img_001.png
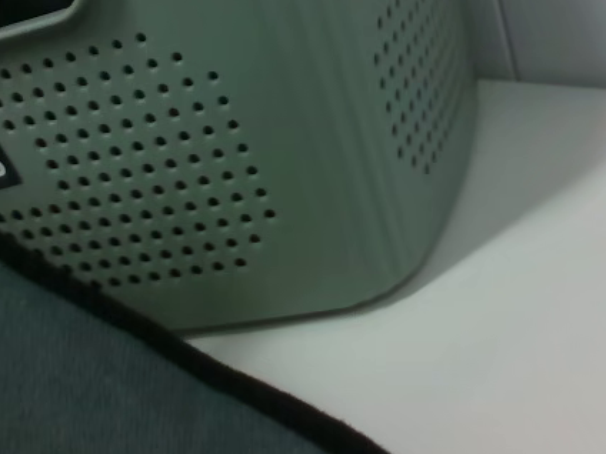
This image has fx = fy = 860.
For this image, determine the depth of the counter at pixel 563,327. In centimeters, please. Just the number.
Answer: 32.6
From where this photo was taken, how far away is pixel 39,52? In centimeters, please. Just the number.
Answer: 30.9
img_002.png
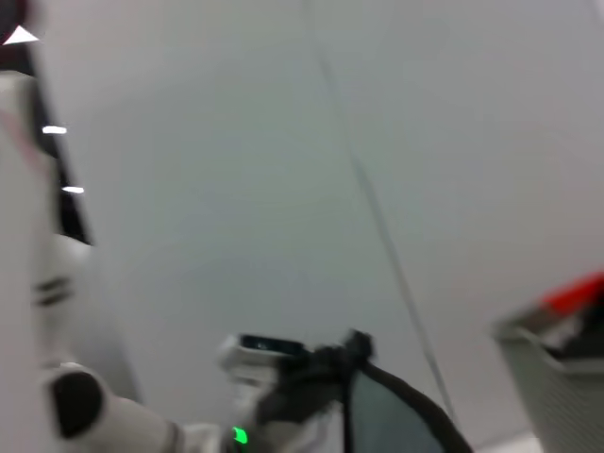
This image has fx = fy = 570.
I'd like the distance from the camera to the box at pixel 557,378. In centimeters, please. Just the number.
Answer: 50.5
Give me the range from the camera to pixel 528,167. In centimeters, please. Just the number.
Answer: 80.7
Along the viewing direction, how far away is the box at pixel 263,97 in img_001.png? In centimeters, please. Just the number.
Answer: 30.8
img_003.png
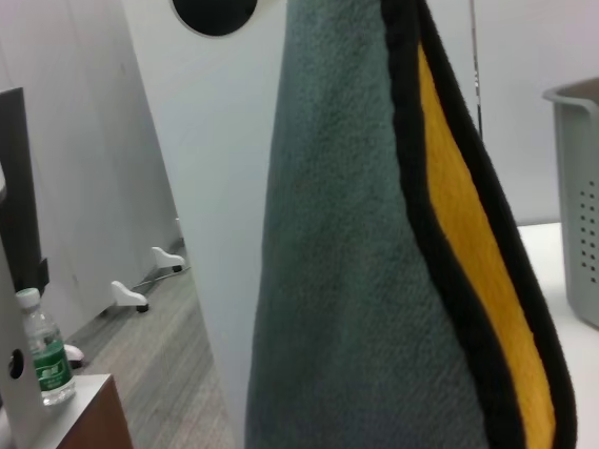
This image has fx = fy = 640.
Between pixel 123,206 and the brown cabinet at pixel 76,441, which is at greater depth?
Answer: pixel 123,206
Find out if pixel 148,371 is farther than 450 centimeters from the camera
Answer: nope
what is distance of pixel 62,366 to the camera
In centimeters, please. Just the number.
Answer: 90.4
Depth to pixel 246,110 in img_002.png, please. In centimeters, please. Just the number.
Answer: 80.4
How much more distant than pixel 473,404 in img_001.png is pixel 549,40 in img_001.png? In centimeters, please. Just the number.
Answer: 16.4
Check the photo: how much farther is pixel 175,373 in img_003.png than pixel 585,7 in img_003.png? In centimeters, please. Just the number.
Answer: 121.5
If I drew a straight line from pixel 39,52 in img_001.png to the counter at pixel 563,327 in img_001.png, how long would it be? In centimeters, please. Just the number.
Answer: 21.6
